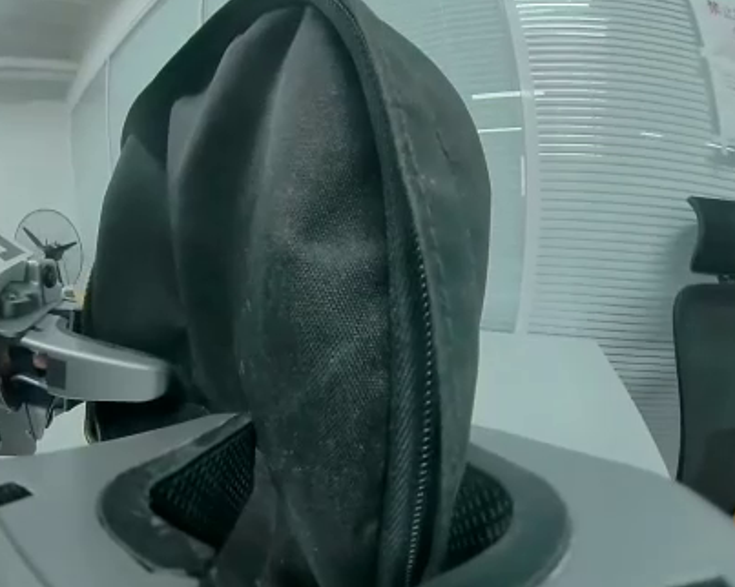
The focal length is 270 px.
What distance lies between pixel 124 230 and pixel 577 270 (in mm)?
810

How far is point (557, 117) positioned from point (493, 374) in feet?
1.92

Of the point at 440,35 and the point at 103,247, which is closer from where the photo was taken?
the point at 103,247

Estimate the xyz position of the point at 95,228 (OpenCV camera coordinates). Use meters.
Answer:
(-1.996, -0.470, 1.427)

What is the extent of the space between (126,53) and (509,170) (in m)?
1.98

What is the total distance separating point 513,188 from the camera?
23.63 inches

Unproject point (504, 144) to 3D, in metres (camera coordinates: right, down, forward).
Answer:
(0.329, -0.340, 0.574)

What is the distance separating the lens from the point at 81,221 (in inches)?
60.59

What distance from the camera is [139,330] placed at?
0.448ft

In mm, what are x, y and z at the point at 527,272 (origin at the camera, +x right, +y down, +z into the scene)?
(398, -48, 648)

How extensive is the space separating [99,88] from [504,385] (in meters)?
2.58

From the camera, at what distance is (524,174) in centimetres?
58.1

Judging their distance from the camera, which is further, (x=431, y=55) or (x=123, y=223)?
(x=431, y=55)

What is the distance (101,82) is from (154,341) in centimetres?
228.2

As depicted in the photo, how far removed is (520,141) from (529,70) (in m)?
0.17

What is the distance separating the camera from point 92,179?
1.29 metres

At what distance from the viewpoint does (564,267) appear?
24.04 inches

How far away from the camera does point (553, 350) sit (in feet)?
1.97

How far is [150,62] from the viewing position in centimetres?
82.7

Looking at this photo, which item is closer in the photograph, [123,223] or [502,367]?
[123,223]

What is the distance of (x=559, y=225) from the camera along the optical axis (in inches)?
23.11
